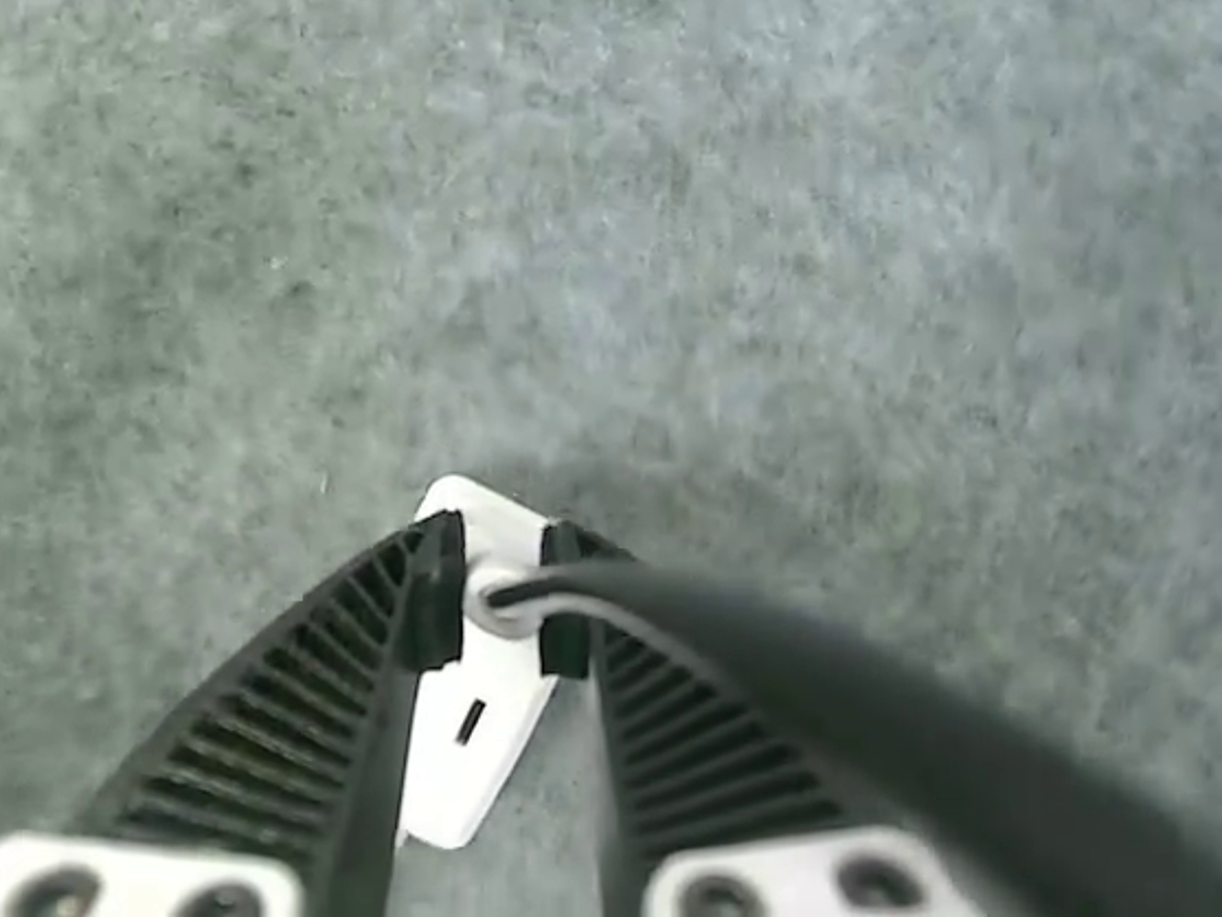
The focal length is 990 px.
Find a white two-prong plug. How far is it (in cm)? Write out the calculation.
Location: (477, 714)
Edges: (472, 836), (491, 492)
Apparent size = √((491 − 472)² + (836 − 492)²) = 345 px
True size ≈ 5.7 cm
Distance = focal length × true size / apparent size = 990 × 5.7 / 345 = 16.4 cm
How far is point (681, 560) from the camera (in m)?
0.170
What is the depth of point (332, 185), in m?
0.183
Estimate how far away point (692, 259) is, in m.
0.178
